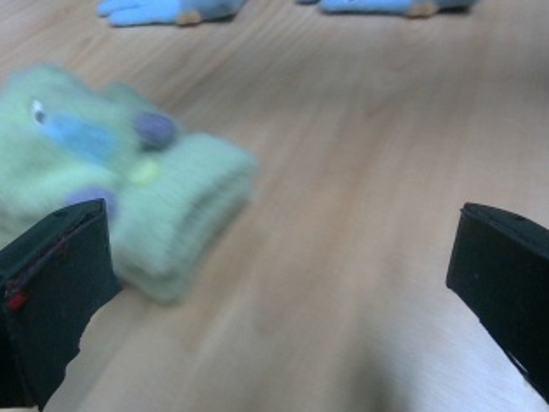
Find the depth of the point at (89, 374).
[a] 5.5 cm
[b] 8.2 cm
[c] 12.2 cm
[c] 12.2 cm

Which would the camera see as farther away: the folded green sock at (89, 183) or the point at (58, 254)?
[a] the folded green sock at (89, 183)
[b] the point at (58, 254)
[a] the folded green sock at (89, 183)

How far is the folded green sock at (89, 183) located from the point at (89, 374)?
[a] 2.3 cm
[b] 6.5 cm
[c] 3.8 cm
[d] 1.3 cm
[b] 6.5 cm

